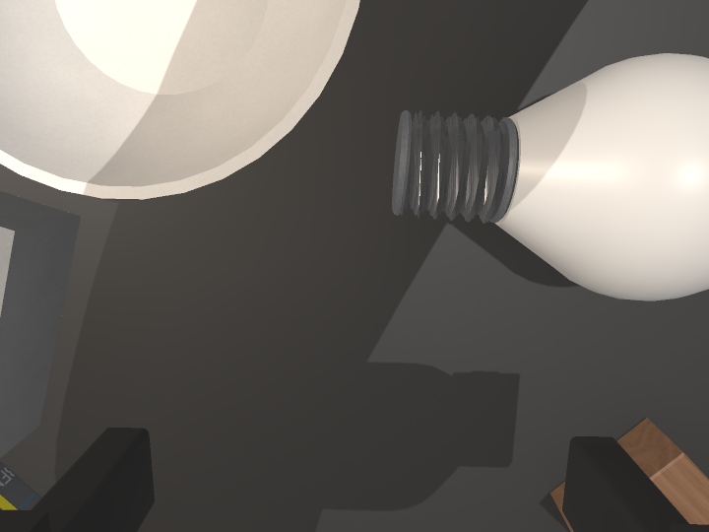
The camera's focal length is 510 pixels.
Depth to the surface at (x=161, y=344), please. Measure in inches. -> About 6.6 inches
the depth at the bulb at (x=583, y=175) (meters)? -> About 0.104 meters
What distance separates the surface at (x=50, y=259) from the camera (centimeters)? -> About 15.0 centimeters
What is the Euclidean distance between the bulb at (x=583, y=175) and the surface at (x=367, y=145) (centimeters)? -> About 6.6 centimeters
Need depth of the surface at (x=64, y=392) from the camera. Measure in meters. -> About 0.172 meters
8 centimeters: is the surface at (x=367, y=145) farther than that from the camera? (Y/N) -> Y
